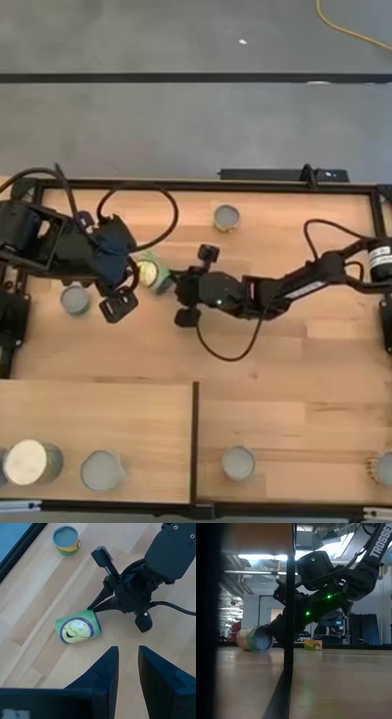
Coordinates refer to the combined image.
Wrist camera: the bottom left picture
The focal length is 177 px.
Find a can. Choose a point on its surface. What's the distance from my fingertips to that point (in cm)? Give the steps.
Where the fingertips would meet: pixel (126, 653), depth ≈ 11.0 cm
Can: pixel (77, 627), depth ≈ 35.9 cm
Ahead = object depth − fingertip depth = 35.9 − 11.0 = 24.9 cm
Right of the fingertips ≈ -7.7 cm
Down from the fingertips ≈ -0.9 cm
Total distance = √(ahead² + right² + down²) = √(24.9² + (-7.7)² + (-0.9)²) = 26.1 cm
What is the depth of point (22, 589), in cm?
44.6
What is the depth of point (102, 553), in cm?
30.1
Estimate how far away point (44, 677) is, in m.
0.399
